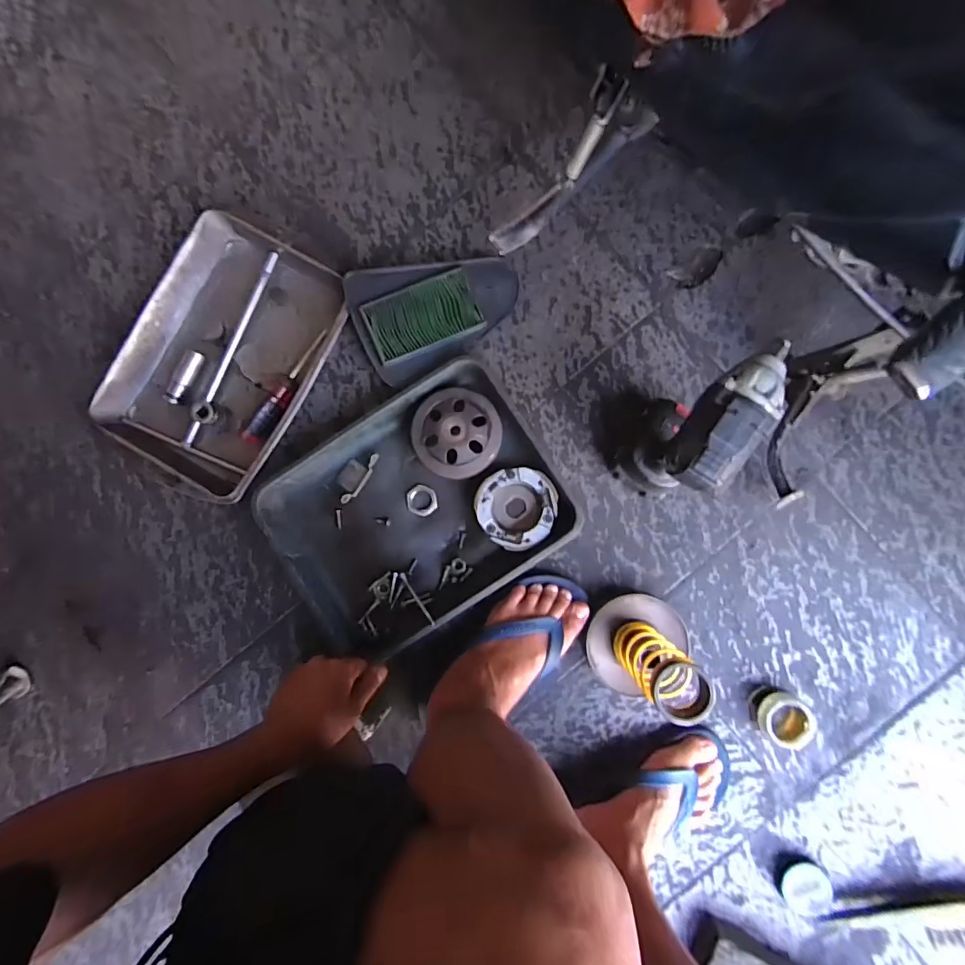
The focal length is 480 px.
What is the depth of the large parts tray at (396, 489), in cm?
63.6
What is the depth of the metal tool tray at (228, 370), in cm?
66.7
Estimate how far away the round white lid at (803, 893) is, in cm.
59.9
